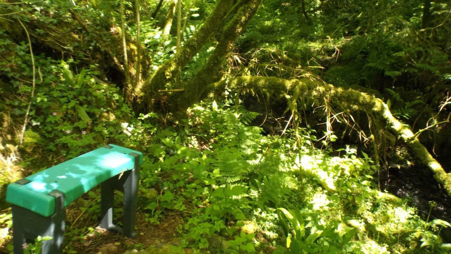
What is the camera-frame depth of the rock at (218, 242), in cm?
266.8
